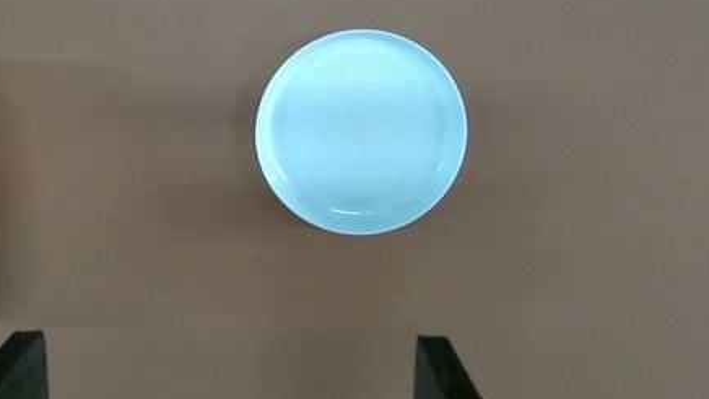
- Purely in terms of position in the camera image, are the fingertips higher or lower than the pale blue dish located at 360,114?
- lower
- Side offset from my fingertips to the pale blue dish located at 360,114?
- right: 8.7 cm
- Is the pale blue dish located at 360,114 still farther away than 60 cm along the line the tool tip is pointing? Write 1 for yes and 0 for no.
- 0
